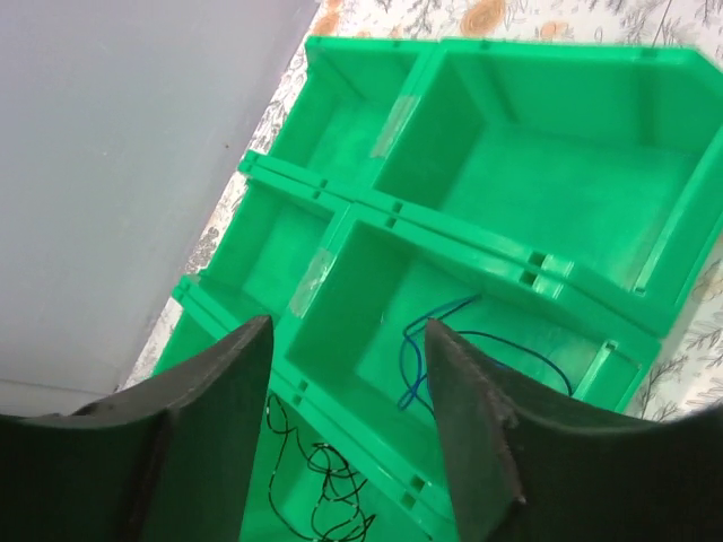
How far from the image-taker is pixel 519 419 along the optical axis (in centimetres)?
7.1

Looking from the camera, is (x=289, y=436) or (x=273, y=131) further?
(x=273, y=131)

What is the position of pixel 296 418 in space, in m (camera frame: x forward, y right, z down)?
(0.320, -0.041, 0.103)

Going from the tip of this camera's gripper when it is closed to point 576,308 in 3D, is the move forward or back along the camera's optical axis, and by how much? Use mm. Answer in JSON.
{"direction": "forward", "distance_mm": 52}

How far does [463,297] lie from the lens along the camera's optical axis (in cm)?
30.5

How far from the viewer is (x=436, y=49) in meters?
0.283

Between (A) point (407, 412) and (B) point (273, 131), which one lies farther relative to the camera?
(B) point (273, 131)

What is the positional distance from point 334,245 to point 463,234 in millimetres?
87

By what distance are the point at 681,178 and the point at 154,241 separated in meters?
0.486

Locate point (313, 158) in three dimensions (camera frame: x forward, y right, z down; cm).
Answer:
(44.1, -3.9, -11.6)

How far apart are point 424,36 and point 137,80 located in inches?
11.20

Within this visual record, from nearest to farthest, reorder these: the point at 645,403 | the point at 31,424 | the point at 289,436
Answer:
the point at 31,424 < the point at 645,403 < the point at 289,436

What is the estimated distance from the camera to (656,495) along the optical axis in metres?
0.045

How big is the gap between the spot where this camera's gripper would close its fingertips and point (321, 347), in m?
0.157

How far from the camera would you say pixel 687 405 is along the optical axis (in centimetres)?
22.3

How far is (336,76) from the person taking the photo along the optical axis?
0.398m

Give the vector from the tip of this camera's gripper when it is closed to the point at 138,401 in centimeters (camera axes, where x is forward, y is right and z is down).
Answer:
(-7.3, -3.6, 0.4)

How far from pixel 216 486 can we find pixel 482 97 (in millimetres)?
295

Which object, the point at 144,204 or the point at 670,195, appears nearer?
the point at 670,195

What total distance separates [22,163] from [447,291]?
1.288ft

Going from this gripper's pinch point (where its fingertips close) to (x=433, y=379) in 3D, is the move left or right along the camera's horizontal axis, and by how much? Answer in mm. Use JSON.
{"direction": "right", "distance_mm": 27}

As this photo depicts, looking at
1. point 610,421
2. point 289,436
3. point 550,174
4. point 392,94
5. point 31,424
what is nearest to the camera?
point 31,424

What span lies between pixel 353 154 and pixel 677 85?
0.256 metres

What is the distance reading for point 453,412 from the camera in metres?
0.115

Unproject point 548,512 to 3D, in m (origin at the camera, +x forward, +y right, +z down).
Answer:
(0.065, 0.029, 0.035)

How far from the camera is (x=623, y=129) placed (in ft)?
0.851

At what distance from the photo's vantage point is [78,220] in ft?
1.455
